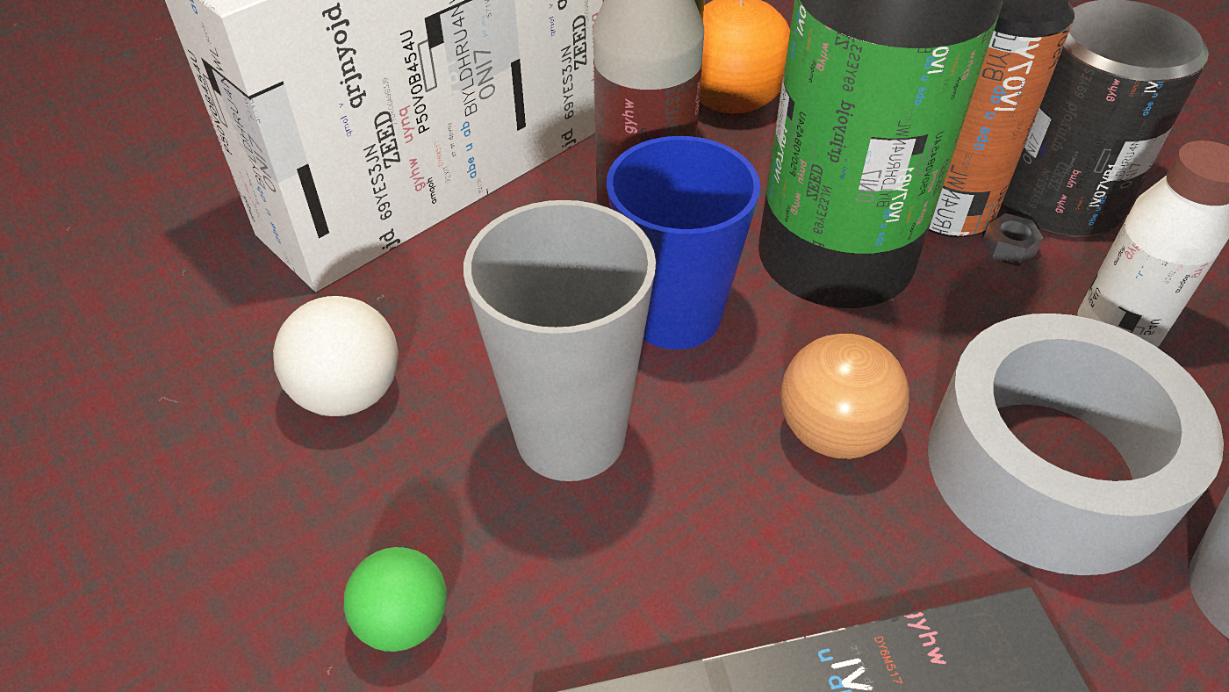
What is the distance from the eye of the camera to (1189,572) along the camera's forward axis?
40.1 centimetres

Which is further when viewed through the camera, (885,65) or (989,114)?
(989,114)

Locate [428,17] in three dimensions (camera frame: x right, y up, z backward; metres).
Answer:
(-0.092, 0.162, -0.466)

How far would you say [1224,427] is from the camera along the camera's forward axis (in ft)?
1.49

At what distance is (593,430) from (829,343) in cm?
11.1

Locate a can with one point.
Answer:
[1104,116]

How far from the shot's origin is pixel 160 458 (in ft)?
1.45

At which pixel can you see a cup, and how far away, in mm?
(563, 366), 358 mm

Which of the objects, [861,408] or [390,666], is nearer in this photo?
[390,666]

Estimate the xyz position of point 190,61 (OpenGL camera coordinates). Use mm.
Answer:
(-205, 138, -457)

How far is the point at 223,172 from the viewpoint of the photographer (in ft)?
1.92

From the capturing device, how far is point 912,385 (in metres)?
0.47

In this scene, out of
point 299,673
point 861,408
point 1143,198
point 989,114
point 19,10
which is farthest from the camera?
point 19,10

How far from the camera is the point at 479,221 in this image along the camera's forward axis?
1.813ft

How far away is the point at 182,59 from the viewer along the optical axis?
669 mm

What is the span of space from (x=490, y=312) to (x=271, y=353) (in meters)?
0.19

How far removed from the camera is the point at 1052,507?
1.226 ft

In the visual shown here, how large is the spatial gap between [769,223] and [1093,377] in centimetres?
17.4

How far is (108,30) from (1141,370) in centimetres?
70.9
